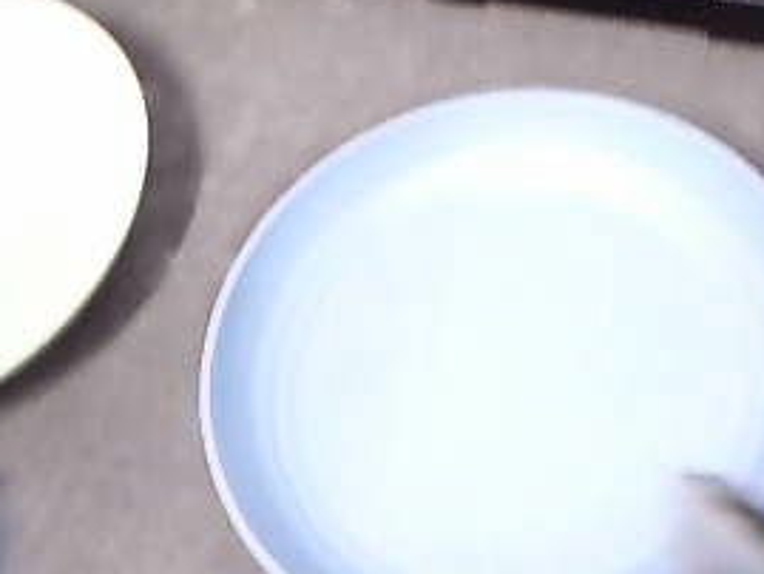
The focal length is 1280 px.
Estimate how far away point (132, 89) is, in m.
0.495
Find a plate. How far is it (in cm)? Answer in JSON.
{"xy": [532, 302], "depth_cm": 43.6}
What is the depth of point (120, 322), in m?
0.471
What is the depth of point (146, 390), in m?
0.453
